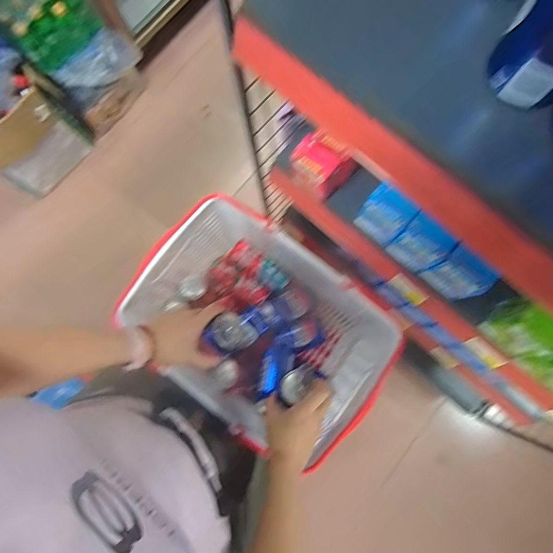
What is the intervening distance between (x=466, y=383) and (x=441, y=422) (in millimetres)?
163

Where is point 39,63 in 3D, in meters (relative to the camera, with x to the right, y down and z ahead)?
(-0.735, -0.661, 1.190)

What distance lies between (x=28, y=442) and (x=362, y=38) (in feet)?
1.864

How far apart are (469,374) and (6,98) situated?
5.326 feet

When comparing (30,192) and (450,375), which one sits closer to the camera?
(450,375)

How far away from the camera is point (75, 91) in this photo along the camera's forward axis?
126.3 centimetres

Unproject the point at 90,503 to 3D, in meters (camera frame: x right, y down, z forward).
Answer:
(-0.114, 0.139, 0.242)

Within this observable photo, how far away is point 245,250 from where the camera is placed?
861 millimetres

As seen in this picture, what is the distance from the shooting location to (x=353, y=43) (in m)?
0.512

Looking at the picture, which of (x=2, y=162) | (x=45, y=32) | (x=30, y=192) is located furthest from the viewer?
(x=30, y=192)

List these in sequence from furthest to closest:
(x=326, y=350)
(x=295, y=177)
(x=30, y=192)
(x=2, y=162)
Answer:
(x=30, y=192) → (x=2, y=162) → (x=326, y=350) → (x=295, y=177)

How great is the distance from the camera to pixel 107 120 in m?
1.452

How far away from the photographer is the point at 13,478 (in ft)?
0.721

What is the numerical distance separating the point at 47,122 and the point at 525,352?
4.709 ft

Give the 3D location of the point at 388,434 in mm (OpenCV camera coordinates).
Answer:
(395, 556, 1375)

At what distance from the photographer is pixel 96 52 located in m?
1.228

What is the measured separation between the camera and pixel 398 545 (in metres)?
1.592

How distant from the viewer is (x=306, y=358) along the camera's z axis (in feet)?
2.842

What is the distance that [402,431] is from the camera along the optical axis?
1349mm

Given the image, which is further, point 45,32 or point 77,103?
point 77,103

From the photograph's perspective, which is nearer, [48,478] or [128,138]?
[48,478]

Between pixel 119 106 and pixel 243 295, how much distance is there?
1.056 m

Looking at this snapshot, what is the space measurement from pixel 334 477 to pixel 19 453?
1.367m
